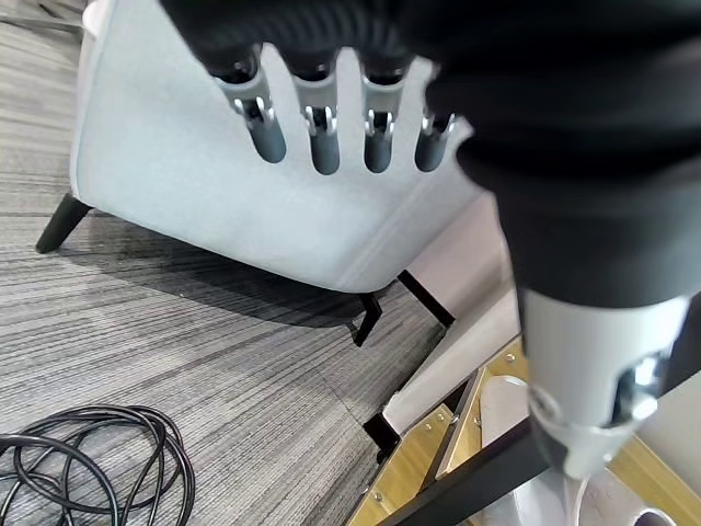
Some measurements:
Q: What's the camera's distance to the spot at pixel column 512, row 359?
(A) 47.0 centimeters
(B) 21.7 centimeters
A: (A)
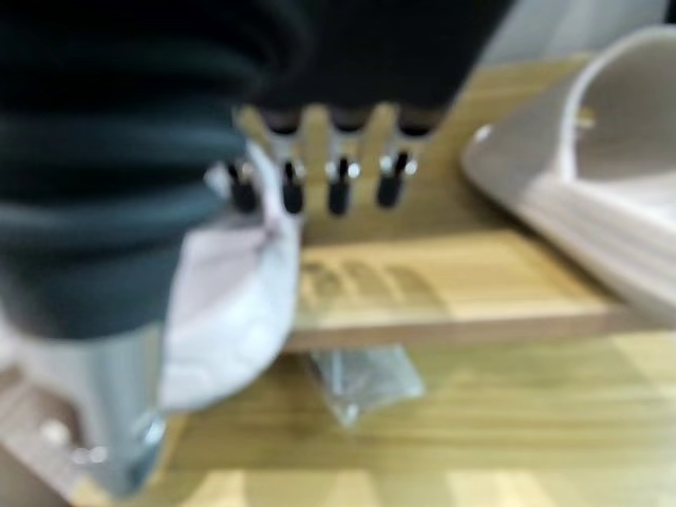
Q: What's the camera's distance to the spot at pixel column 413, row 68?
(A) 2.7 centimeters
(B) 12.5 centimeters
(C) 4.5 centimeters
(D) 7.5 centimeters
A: (D)
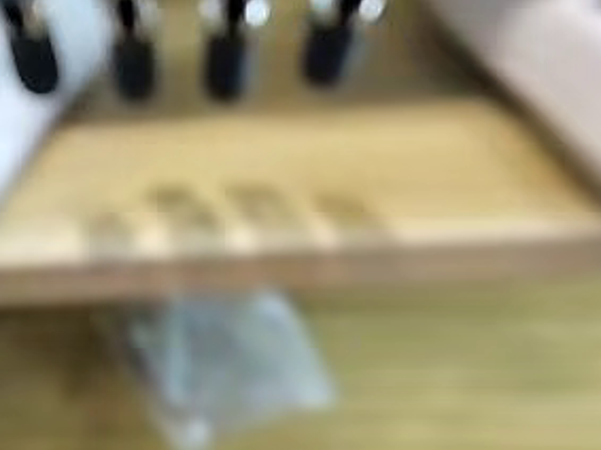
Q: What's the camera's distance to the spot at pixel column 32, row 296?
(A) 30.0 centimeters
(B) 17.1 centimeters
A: (B)
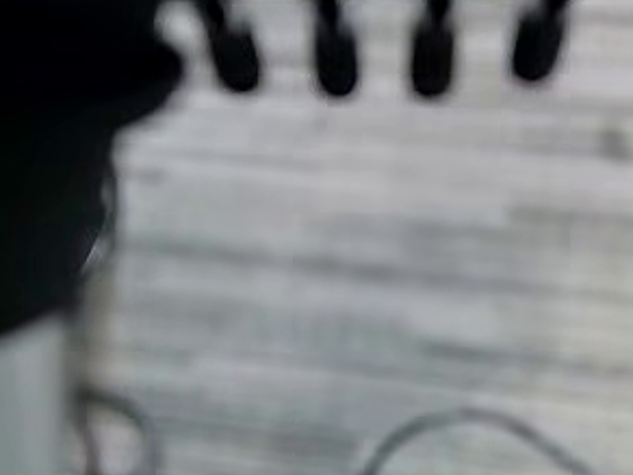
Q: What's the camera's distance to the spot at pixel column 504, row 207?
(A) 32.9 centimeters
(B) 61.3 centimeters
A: (B)
